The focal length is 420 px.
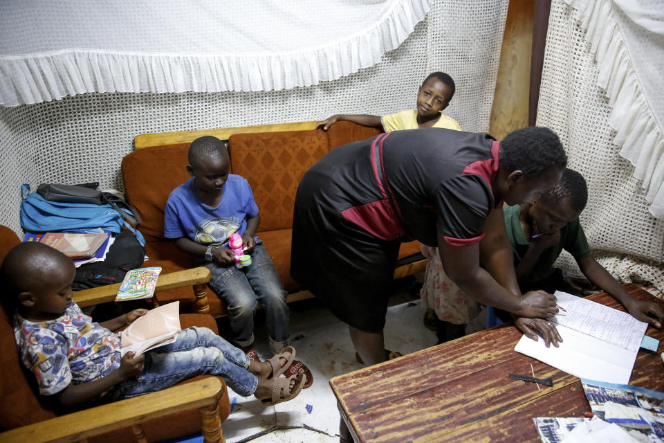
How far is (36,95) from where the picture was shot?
2.12m

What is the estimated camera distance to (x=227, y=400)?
1.51m

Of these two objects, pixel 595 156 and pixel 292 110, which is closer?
pixel 595 156

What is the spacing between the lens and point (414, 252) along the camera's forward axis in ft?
8.02

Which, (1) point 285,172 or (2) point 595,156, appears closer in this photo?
(2) point 595,156

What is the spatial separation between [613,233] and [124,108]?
2804 mm

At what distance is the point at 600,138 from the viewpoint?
2121 mm

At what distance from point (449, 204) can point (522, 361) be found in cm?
61

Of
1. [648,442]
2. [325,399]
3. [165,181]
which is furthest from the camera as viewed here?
[165,181]

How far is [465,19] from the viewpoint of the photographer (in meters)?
2.93

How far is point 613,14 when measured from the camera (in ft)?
6.35

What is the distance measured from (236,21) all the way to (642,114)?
215 cm

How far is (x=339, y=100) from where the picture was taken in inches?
114

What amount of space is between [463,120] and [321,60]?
4.15 feet

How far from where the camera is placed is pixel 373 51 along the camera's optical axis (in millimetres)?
2781

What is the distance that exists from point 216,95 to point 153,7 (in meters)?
0.56

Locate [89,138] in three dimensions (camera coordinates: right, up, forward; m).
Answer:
(-1.40, 0.48, 2.41)

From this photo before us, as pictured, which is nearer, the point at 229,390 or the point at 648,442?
the point at 648,442

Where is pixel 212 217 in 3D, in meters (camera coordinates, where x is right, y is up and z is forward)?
(-0.61, 0.02, 2.12)

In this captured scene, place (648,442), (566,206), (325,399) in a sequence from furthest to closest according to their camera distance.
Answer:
(325,399), (566,206), (648,442)

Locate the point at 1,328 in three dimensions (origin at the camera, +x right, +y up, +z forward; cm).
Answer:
(-96, -31, 122)

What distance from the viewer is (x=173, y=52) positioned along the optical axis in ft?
7.77

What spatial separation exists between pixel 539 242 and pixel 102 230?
82.3 inches
